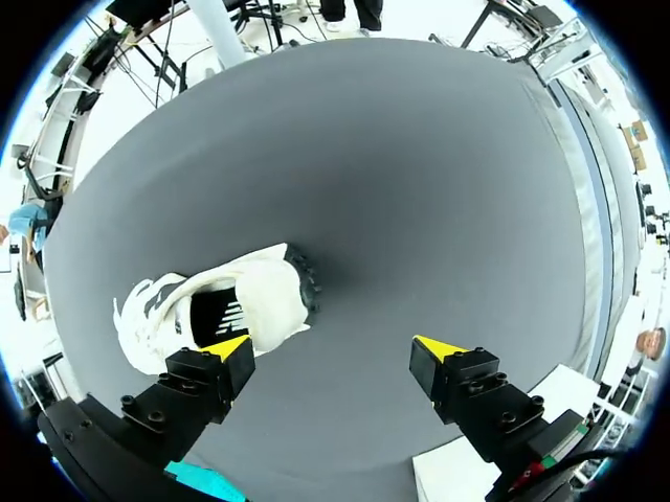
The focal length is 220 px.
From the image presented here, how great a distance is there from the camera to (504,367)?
0.763 feet

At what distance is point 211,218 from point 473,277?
1.038 ft

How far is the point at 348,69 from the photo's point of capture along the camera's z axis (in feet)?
0.72

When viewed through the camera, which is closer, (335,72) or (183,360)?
(183,360)

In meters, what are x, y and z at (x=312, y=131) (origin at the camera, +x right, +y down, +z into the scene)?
(-0.023, -0.142, 0.221)

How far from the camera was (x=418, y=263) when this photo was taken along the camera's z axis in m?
0.23

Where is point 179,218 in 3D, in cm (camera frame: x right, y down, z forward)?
(-19.0, -4.7, 22.3)

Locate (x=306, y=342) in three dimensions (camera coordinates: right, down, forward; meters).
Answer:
(-0.030, 0.095, 0.228)

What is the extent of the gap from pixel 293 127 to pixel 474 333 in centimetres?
33.7

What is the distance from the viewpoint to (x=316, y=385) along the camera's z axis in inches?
9.06

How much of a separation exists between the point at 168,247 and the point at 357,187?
243 mm

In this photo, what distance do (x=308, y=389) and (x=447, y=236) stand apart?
242 millimetres

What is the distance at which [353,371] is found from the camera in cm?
23.0

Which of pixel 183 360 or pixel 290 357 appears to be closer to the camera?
pixel 183 360

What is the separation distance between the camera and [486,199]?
0.23m

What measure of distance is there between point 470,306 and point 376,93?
292 mm

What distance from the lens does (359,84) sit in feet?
0.72

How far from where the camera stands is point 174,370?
6.1 centimetres

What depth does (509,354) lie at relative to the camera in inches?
9.14

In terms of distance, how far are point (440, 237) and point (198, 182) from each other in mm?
291
